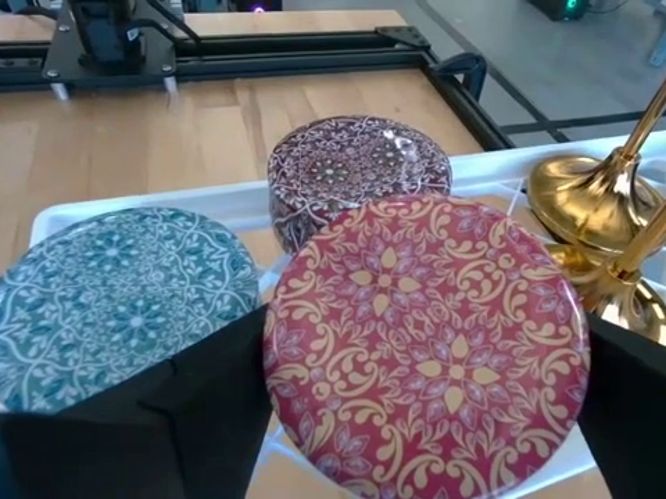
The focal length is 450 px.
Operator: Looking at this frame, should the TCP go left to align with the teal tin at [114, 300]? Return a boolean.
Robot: True
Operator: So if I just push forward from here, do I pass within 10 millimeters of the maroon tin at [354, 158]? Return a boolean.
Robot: False
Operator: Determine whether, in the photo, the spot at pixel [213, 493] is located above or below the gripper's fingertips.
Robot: Below.
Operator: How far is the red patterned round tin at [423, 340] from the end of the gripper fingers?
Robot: 3 centimeters.
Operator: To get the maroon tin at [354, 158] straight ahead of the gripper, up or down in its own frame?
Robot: Up.
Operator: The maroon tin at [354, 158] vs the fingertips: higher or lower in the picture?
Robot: Higher.
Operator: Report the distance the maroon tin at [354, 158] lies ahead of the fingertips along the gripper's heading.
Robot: 5 centimeters.
